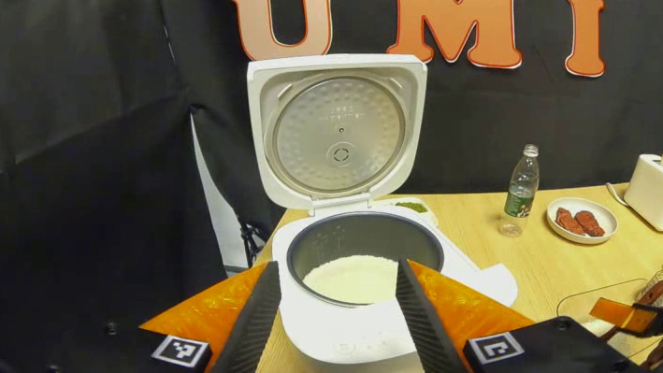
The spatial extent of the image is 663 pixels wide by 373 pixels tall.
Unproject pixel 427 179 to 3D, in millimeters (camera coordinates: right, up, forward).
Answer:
(272, 16, 817)

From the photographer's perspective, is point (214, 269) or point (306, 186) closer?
point (306, 186)

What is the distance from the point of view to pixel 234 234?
121.6 centimetres

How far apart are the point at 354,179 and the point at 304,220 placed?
0.355 feet

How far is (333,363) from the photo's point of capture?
0.189m

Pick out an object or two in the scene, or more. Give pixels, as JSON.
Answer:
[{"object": "white rice cooker", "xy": [358, 334]}]

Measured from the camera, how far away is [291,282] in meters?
0.315

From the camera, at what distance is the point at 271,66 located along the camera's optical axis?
1.048 ft

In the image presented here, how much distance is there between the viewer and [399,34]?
62.8 centimetres

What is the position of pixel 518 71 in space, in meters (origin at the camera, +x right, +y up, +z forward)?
(0.473, 0.309, 0.592)

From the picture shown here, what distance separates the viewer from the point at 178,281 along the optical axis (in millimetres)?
897

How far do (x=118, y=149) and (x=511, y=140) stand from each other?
1.004 meters

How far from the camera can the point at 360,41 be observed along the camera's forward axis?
2.205ft

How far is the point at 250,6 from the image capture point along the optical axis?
694 millimetres

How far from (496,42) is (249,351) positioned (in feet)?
2.584

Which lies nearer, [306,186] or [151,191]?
[306,186]

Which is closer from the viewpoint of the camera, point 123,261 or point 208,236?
point 123,261

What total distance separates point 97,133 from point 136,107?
16.5 centimetres
